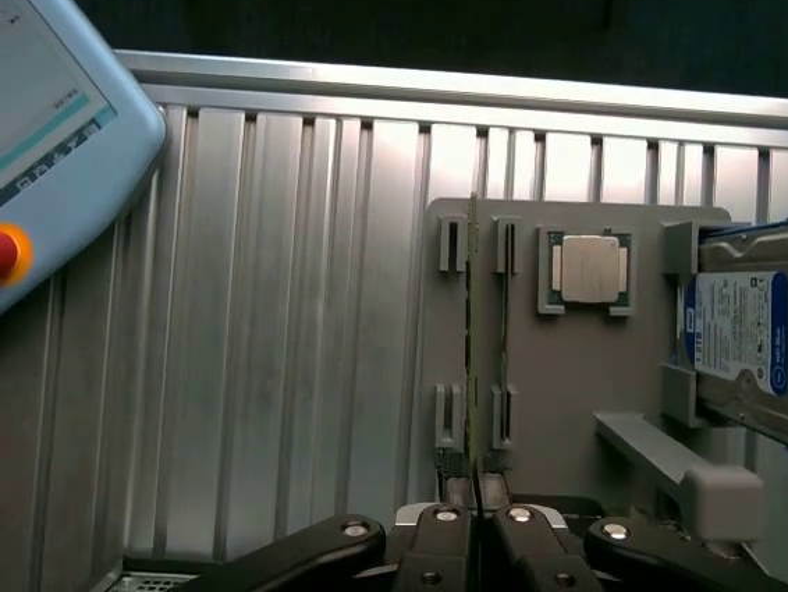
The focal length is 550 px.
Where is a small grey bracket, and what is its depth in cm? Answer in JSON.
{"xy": [453, 226], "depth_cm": 35.2}
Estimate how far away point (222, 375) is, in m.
0.366
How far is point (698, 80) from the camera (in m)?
1.274
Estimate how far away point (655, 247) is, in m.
0.369
